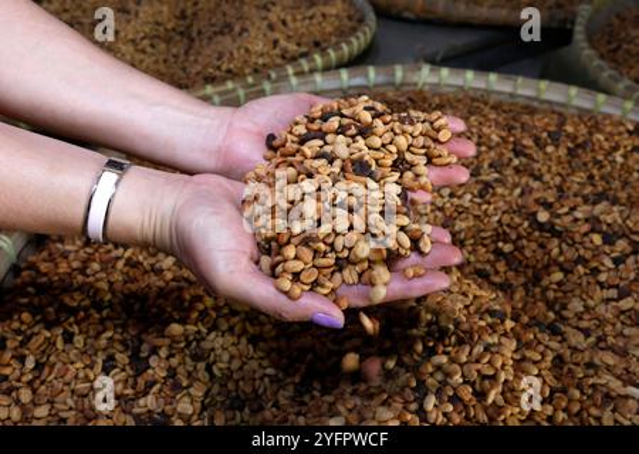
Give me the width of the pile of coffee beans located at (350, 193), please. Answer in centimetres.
11.6
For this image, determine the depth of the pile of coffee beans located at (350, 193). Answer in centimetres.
57.9
